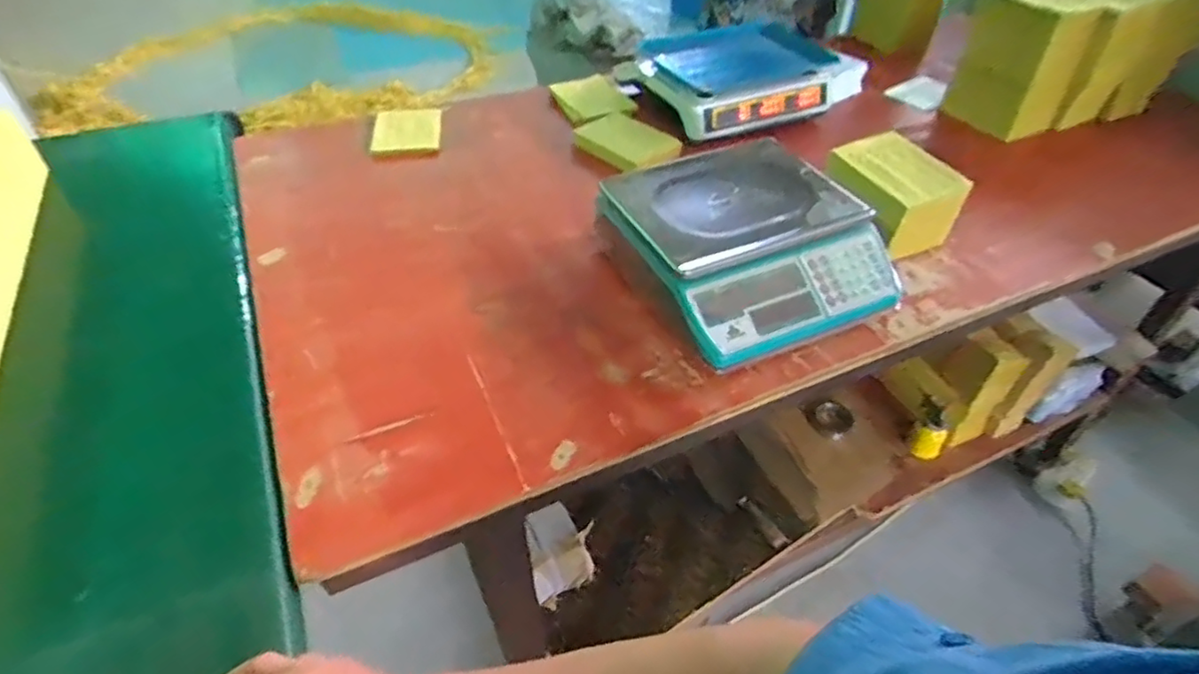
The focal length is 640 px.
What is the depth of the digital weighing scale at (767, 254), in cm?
85.3
